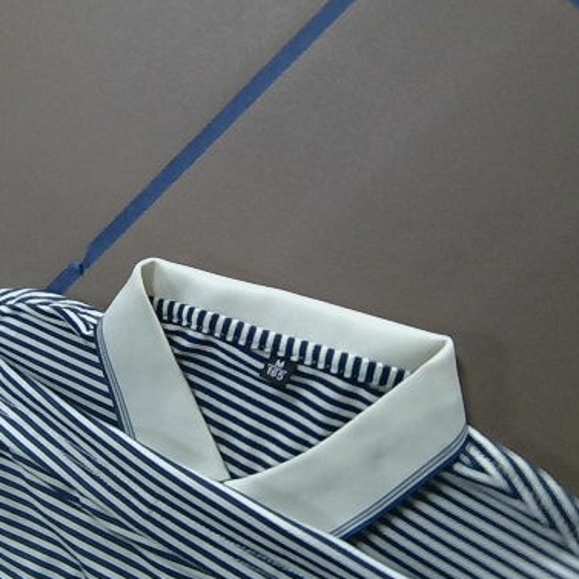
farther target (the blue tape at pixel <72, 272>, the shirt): The blue tape.
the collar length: 7.0 inches.
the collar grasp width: 3.8 inches.
